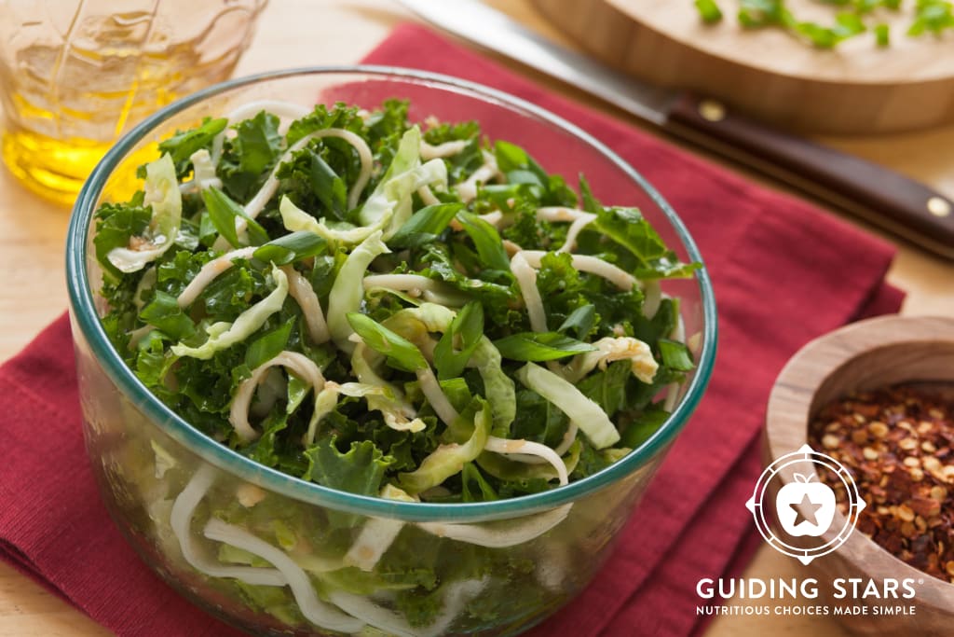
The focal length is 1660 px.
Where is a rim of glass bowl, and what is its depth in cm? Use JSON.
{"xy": [319, 490], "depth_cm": 41.8}
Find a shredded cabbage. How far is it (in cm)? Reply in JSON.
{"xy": [159, 221], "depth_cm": 48.4}
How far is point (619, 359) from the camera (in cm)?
48.2
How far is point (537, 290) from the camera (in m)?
0.49
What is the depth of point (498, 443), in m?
0.45
